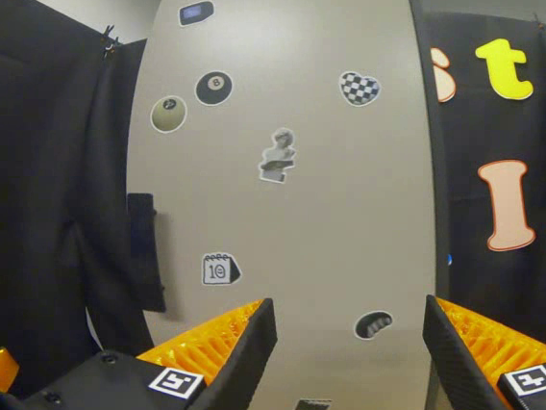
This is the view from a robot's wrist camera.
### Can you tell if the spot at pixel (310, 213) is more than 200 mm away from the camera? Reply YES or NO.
YES.

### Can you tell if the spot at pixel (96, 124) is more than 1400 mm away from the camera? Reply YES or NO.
NO.

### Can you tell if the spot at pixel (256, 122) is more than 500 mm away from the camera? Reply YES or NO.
NO.

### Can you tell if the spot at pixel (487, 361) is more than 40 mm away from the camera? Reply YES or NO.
YES.

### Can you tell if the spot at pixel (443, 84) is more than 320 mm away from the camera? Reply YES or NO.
YES.

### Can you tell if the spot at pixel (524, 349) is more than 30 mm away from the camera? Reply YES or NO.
YES.

